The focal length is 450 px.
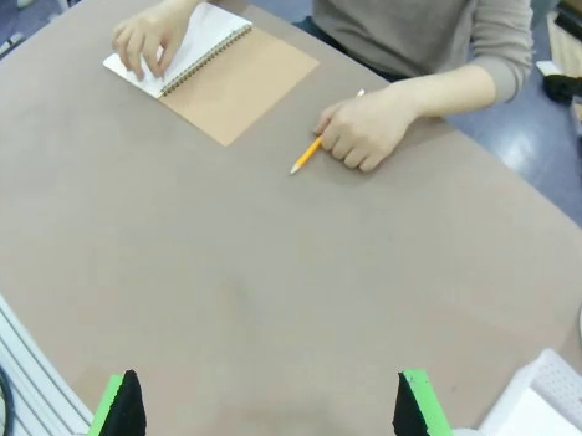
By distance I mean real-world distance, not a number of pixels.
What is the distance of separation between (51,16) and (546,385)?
261.3 centimetres

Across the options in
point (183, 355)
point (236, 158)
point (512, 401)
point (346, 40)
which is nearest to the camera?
point (512, 401)

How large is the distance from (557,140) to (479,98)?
153.6 cm

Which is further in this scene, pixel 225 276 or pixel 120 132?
pixel 120 132

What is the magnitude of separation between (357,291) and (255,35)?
0.441m

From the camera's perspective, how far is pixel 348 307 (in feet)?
1.637

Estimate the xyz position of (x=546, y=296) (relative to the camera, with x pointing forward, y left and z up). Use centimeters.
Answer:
(50.9, -32.8, -9.4)

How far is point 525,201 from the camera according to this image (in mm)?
569

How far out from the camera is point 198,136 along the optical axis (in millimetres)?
599

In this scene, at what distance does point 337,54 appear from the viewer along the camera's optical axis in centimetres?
67.6

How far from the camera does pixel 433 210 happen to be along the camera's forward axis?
1.827 feet

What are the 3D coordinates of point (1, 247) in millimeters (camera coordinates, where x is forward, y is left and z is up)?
(520, 387, -33)

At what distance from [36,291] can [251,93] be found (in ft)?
1.302

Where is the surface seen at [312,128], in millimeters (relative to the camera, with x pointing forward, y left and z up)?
(608, -30, 122)

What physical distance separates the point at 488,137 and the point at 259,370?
1.636 m

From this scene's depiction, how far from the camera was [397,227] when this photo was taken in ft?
1.785

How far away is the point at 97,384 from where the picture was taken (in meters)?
0.449

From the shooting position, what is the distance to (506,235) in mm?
545

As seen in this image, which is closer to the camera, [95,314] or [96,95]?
[95,314]

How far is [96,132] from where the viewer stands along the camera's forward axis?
60.2 centimetres

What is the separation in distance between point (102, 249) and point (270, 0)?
6.165ft

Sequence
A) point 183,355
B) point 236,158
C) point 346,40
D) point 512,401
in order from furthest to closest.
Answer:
point 346,40 > point 236,158 > point 183,355 > point 512,401

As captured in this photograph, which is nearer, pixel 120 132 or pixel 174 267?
pixel 174 267
